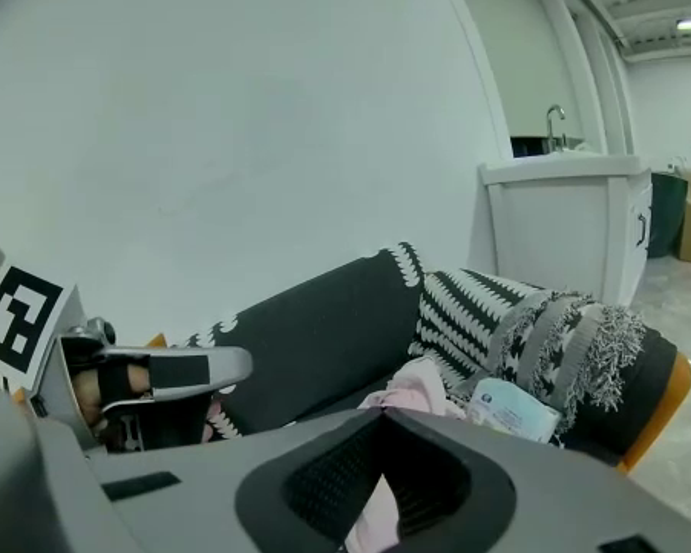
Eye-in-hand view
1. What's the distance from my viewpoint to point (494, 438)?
roughly 2.5 inches
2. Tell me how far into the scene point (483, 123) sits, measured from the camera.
roughly 25.9 inches
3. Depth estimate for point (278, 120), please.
roughly 20.0 inches
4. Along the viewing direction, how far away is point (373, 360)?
roughly 22.1 inches
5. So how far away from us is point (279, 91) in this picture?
roughly 19.4 inches
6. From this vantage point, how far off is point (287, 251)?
roughly 22.7 inches
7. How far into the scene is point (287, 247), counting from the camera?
roughly 22.6 inches
